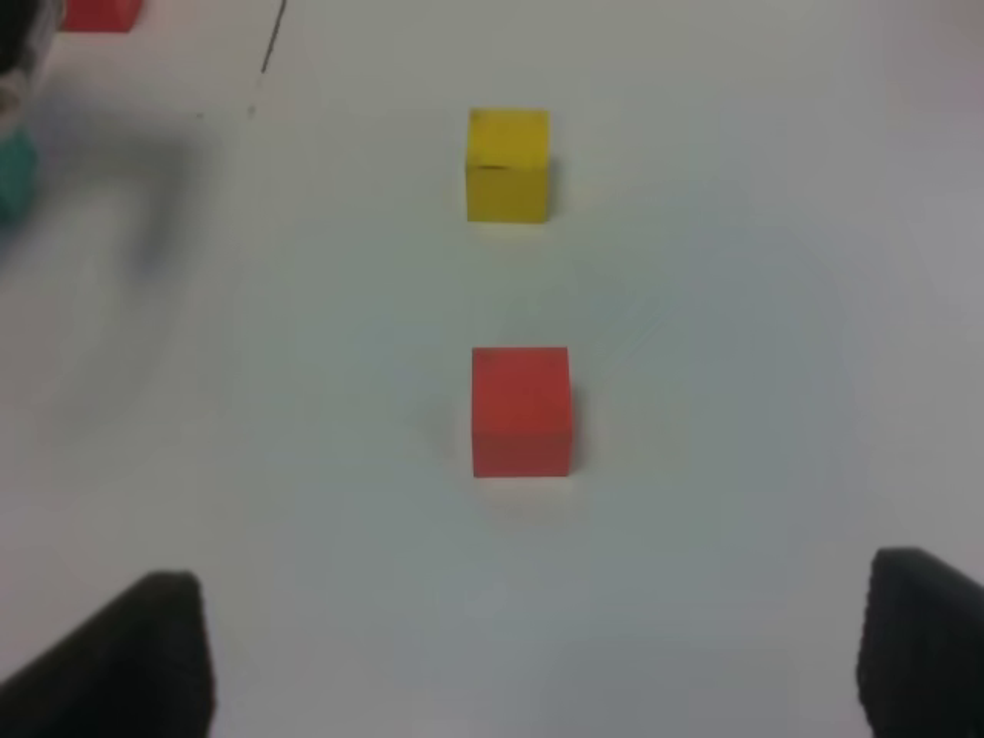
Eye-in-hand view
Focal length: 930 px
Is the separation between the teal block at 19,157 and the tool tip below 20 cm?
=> no
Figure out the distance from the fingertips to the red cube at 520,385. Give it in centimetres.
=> 25.5
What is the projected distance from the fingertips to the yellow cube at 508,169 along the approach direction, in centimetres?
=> 35.2
